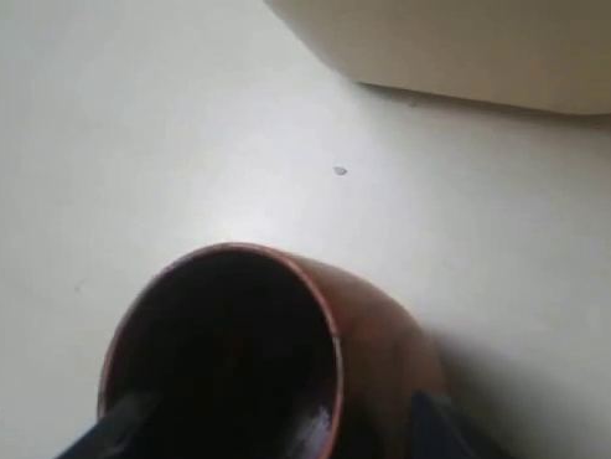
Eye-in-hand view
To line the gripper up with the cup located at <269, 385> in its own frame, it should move 5 millimetres to the left and 28 millimetres down.
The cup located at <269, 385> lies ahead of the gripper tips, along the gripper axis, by 65 millimetres.
